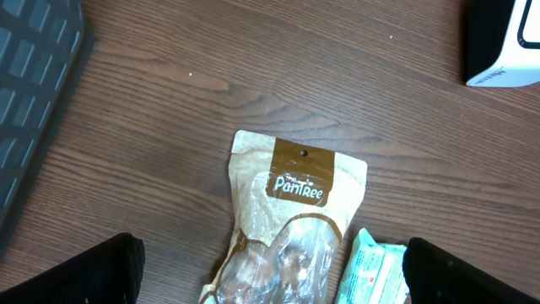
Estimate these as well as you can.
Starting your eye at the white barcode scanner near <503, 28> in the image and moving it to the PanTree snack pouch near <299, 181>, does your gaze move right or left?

left

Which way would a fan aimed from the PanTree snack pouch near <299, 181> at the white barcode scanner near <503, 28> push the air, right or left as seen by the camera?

right

